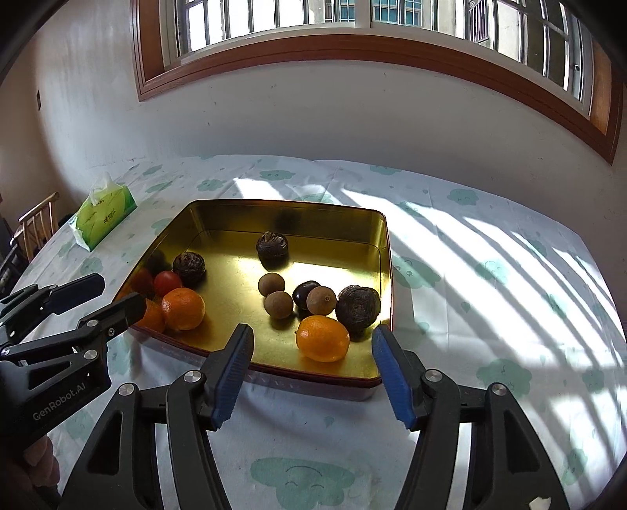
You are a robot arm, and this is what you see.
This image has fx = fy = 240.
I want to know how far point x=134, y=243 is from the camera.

It's roughly 0.298 metres from the lens.

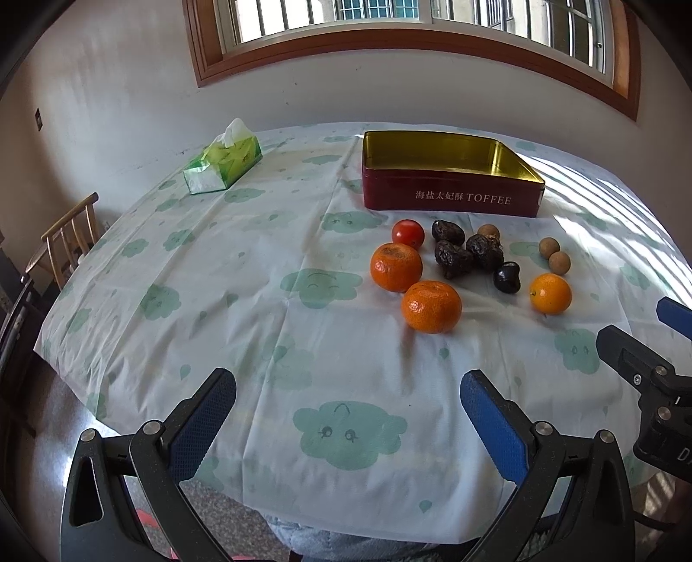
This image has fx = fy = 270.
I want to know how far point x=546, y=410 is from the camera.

It's roughly 0.133 metres from the lens.

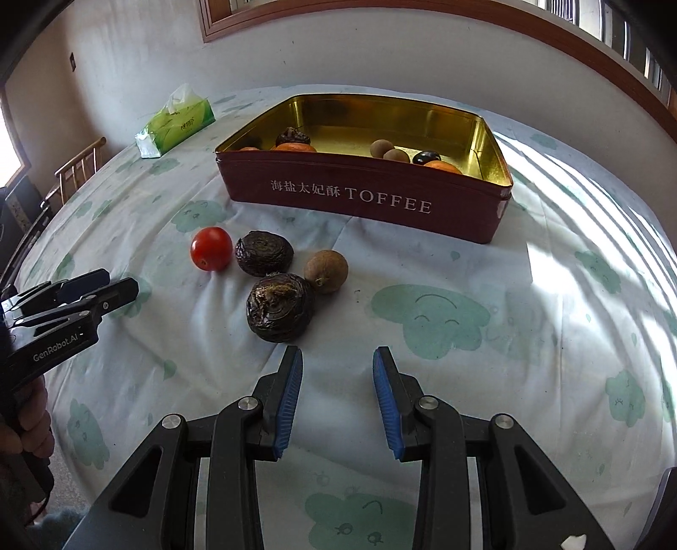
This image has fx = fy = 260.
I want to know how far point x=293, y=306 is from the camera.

It's roughly 0.124 metres from the lens.

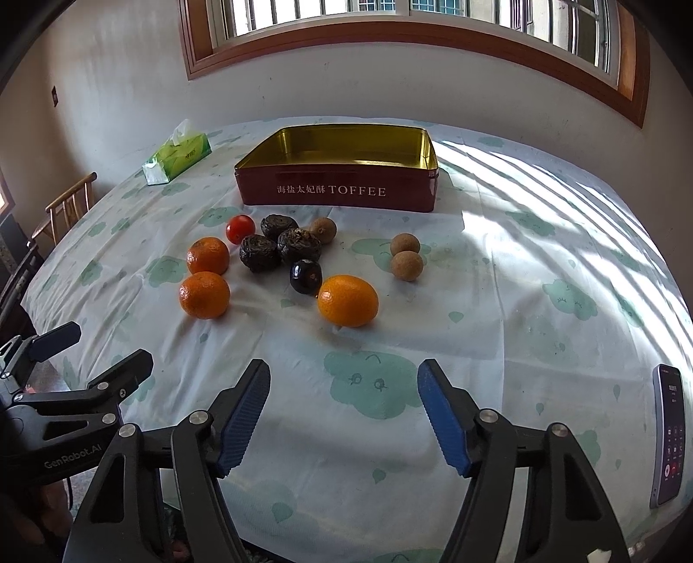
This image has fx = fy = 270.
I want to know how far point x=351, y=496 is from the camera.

It's roughly 0.116 metres from the lens.

